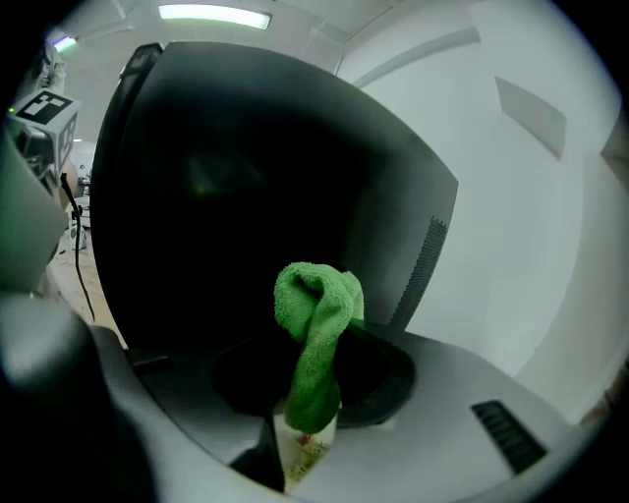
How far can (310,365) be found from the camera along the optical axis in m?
0.068

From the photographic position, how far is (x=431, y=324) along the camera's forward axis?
428 millimetres

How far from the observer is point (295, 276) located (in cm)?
8.1

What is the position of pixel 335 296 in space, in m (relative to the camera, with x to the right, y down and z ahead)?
(0.011, 0.025, 0.073)

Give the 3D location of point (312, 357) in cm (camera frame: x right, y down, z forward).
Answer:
(-0.1, 5.8, 6.7)

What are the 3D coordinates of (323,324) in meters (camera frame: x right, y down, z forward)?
(0.005, 0.041, 0.073)

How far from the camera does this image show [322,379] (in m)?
0.071

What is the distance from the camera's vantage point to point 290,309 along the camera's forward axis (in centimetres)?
7.8

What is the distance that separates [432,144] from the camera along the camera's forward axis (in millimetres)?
385

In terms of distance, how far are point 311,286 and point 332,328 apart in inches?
1.01

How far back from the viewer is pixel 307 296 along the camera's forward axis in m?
0.084

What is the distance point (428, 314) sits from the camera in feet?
1.360

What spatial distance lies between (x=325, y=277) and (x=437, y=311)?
599 mm

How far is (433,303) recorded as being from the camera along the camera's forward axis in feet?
1.343
